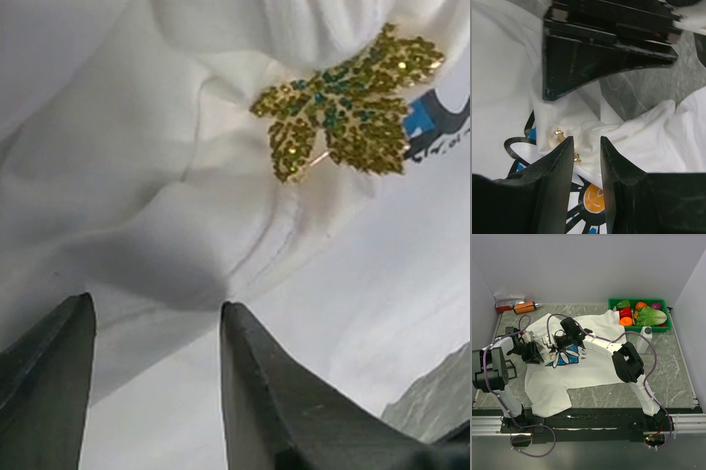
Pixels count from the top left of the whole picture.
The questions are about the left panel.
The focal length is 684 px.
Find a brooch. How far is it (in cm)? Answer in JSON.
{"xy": [348, 101], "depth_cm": 15.3}
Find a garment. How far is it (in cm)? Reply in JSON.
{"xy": [115, 159], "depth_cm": 15.2}
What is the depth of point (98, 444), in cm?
21.7
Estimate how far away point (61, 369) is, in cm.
11.4
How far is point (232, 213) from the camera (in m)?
0.157
